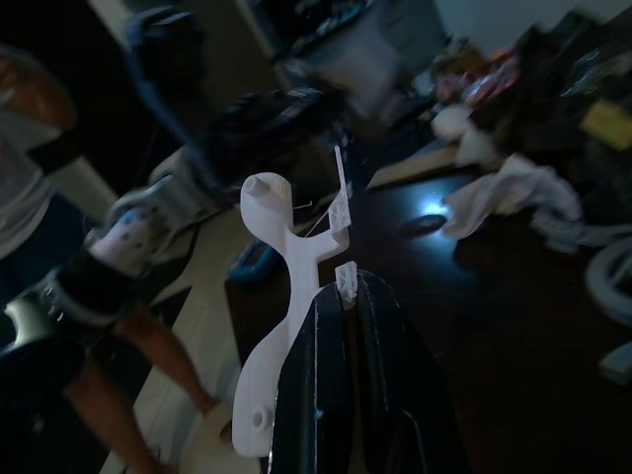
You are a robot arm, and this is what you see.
i need the depth for the surface at 230,301
I need it in cm. -> The surface at 230,301 is at a depth of 46.4 centimeters.
What's the camera's distance to the surface at 426,215 (cm)? -> Looking through the camera, the surface at 426,215 is about 42.4 centimeters away.
Depth check: is the surface at 306,247 in front of the surface at 430,231 from the camera's point of view? Return a boolean. -> True
Estimate the camera's range to the surface at 349,296. I need it in cm. -> In this image, the depth of the surface at 349,296 is roughly 10.2 centimeters.
Distance of the surface at 359,276 from the lens (cm)? -> The camera depth at the surface at 359,276 is 10.4 centimeters.
Estimate depth: the surface at 247,399. I need it in cm. -> The surface at 247,399 appears at a camera distance of 11.3 centimeters.
